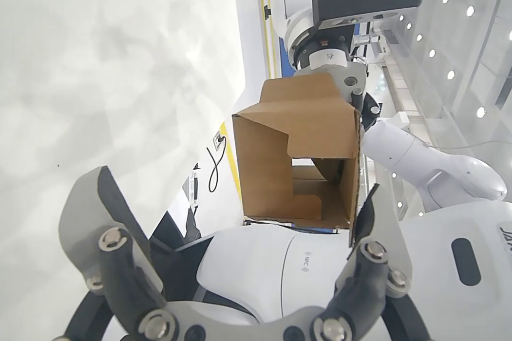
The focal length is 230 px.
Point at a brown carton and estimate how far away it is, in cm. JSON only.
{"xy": [265, 174], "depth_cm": 16.5}
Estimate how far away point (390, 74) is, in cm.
601.7
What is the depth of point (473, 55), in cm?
419.2
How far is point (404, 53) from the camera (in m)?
6.087
